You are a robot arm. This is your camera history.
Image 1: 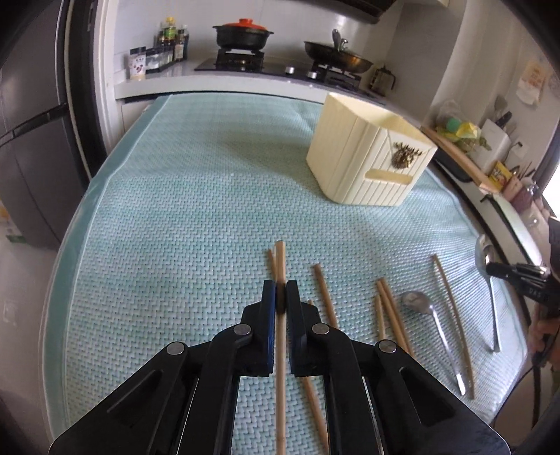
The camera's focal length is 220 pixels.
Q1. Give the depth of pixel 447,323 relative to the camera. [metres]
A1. 0.198

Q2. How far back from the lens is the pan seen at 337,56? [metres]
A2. 0.613

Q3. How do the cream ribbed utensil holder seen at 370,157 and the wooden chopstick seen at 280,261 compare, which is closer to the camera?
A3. wooden chopstick

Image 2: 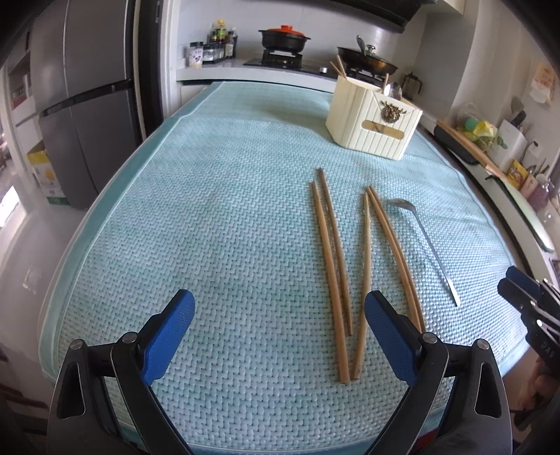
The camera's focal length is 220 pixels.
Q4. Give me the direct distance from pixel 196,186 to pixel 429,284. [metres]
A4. 0.297

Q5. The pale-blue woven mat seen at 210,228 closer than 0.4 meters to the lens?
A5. yes

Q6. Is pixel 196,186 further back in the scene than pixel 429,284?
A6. yes

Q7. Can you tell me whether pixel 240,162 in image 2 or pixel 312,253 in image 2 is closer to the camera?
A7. pixel 312,253 in image 2

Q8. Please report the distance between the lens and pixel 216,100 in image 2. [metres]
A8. 0.476

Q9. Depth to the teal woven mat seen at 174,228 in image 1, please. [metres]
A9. 0.215

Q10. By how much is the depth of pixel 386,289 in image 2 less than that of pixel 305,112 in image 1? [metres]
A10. 0.344

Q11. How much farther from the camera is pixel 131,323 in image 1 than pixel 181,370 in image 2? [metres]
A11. 0.023

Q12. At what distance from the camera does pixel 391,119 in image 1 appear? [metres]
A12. 0.310

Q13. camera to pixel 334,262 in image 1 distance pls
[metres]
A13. 0.230

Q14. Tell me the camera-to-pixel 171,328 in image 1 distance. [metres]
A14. 0.151

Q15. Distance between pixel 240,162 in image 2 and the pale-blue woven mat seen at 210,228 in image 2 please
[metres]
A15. 0.124

